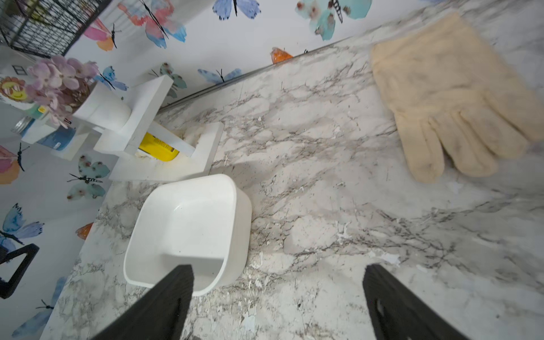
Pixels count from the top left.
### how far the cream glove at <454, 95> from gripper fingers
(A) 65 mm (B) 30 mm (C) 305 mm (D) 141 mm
C

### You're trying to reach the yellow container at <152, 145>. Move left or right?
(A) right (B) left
B

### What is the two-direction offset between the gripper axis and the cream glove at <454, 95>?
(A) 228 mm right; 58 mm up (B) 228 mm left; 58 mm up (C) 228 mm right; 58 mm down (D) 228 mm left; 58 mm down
A

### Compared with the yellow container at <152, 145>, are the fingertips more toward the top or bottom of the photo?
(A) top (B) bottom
B

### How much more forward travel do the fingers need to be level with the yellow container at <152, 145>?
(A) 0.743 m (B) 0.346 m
B

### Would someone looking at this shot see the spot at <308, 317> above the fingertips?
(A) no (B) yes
A

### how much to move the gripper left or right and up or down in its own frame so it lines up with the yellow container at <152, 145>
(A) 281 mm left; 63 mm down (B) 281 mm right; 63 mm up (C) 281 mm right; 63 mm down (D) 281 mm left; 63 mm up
A

